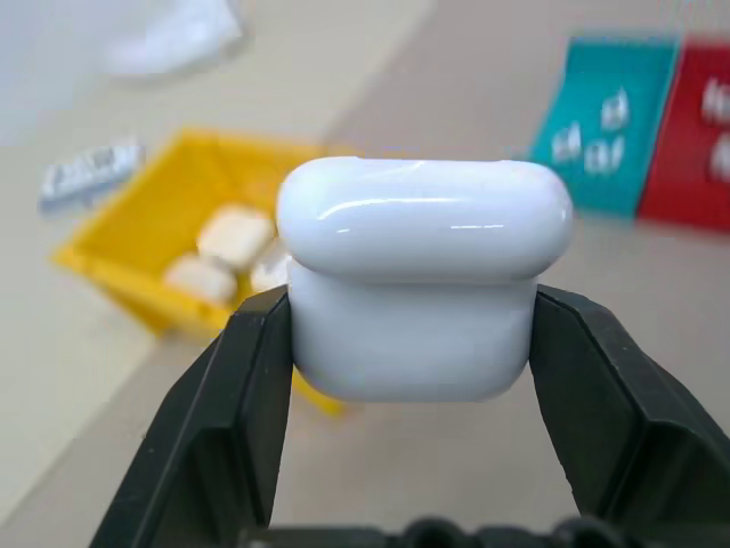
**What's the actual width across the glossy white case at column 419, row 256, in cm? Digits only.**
4.7

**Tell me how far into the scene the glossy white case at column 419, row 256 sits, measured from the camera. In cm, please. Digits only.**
7.5

